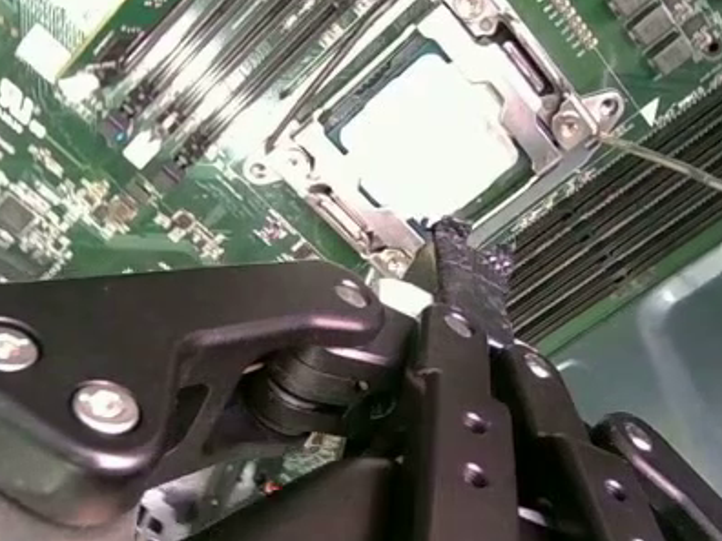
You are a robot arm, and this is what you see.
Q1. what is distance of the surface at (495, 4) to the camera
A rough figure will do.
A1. 8 inches

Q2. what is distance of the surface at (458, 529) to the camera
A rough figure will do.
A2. 3 inches

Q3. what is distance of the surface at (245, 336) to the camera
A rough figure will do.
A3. 4 inches

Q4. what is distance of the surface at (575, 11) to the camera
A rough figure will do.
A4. 8 inches

